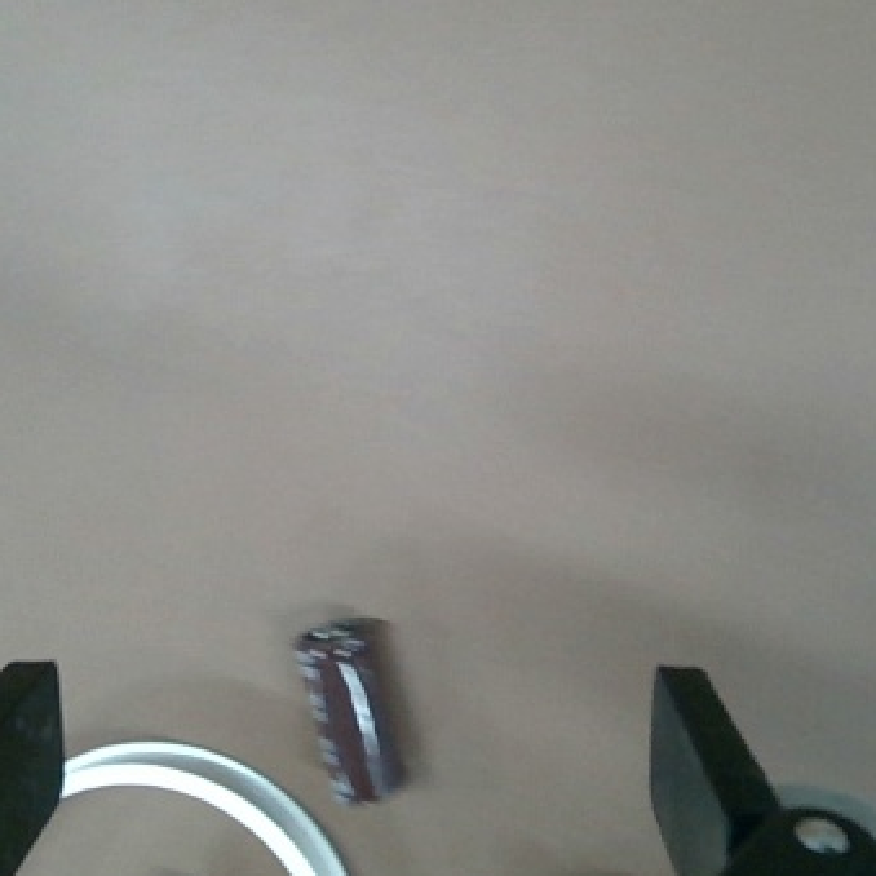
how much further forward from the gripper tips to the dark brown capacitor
195 millimetres.
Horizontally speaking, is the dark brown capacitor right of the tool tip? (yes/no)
No.
